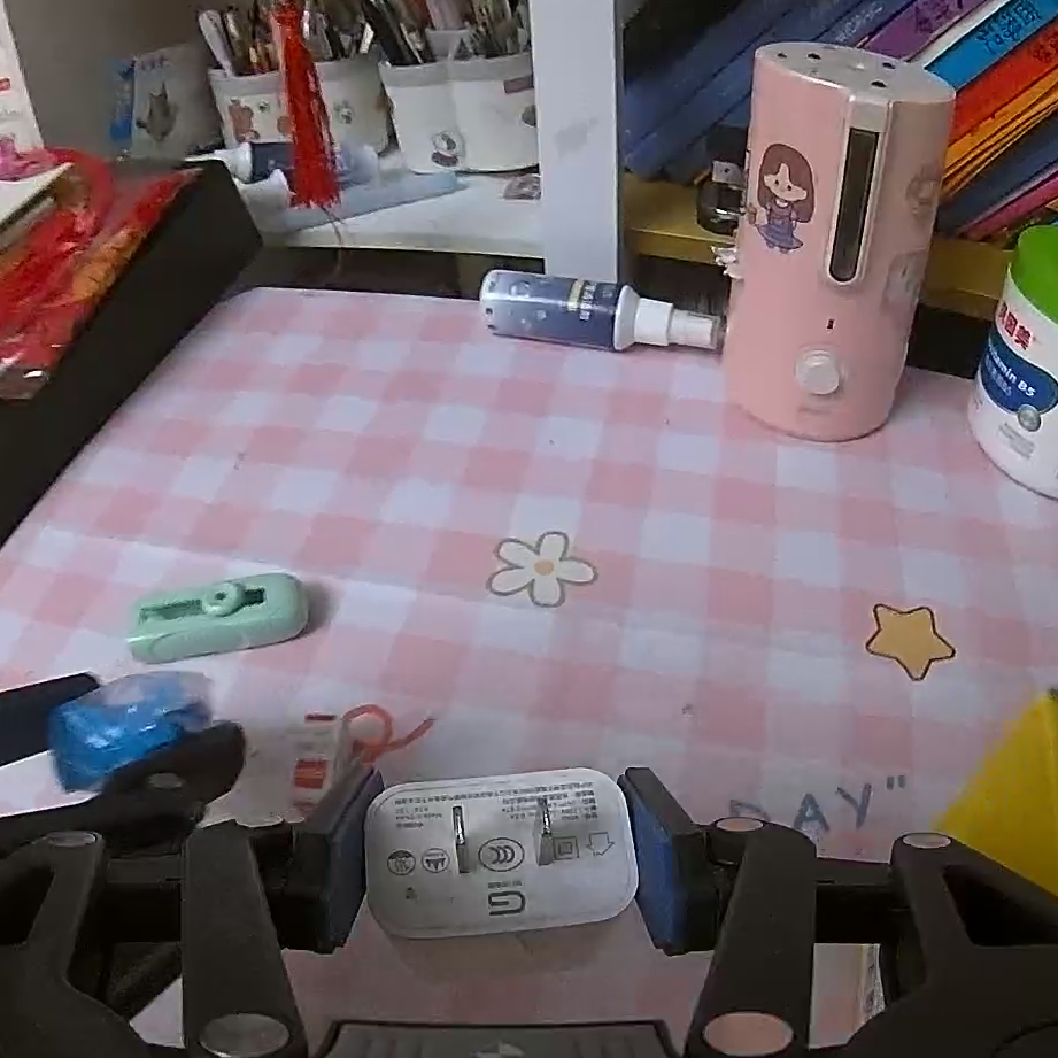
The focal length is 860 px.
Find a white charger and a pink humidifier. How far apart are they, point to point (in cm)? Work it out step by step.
White charger: pixel (497, 855), depth ≈ 11.6 cm
Pink humidifier: pixel (836, 246), depth ≈ 29.4 cm
Difference in the image plane ≈ 21.3 cm
Depth difference = 29.4 − 11.6 = 17.8 cm
Distance = √(difference in the image plane² + depth difference²) = √(21.3² + 17.8²) = 27.8 cm
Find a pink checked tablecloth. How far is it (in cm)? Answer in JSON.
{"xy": [480, 464], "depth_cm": 36.8}
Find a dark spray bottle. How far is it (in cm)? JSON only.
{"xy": [584, 309], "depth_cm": 40.2}
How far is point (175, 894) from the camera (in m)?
0.08
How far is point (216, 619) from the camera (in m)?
0.30
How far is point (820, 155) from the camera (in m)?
0.27
